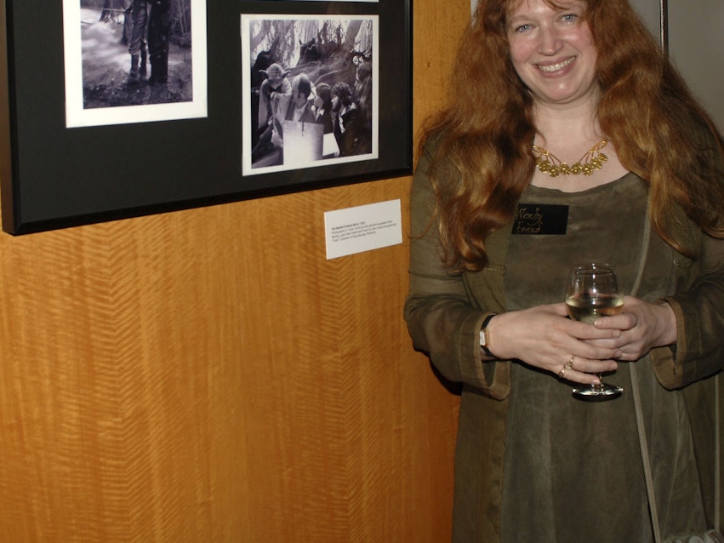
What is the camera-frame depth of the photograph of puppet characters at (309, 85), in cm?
189.1
